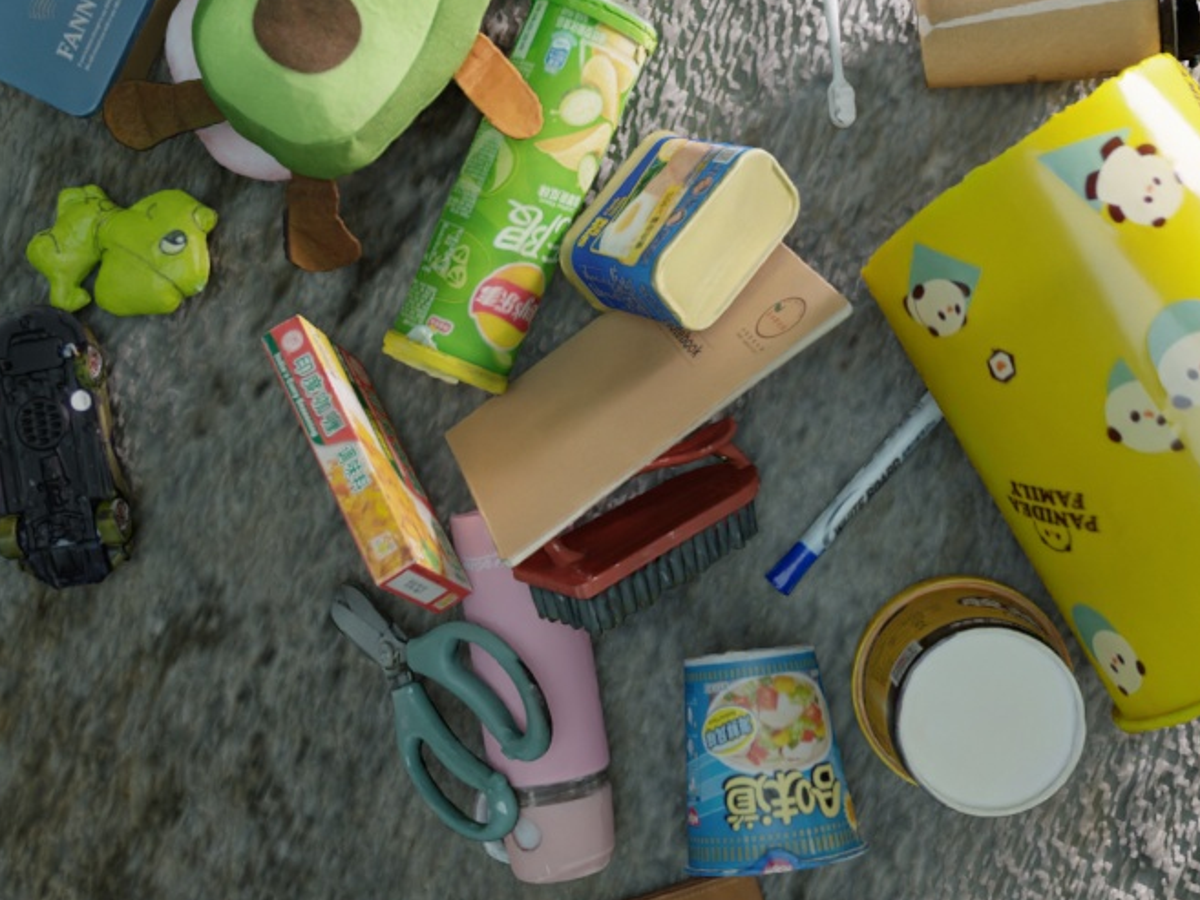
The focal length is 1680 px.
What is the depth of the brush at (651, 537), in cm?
87.0
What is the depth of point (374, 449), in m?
0.858
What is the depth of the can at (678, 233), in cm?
86.9
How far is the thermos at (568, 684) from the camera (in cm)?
90.4
